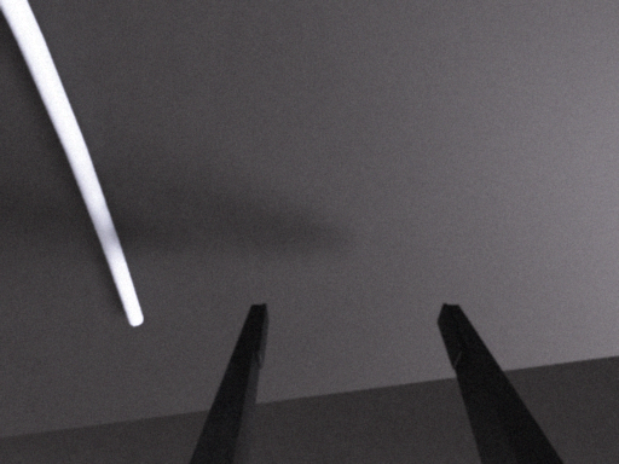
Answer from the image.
The fingertips would draw even with the spot at <55, 5> after a forward move of 1.2 inches.
The spot at <381, 317> lies ahead of the gripper tips, along the gripper axis, by 1.3 inches.
Depth-wise, along the approach, the spot at <276, 226> lies in front of the fingers by 1.3 inches.
Laterally, the spot at <276, 226> lies away from the gripper tips by 1.3 inches to the left.
To center on the spot at <381, 317>, the arm must translate right.
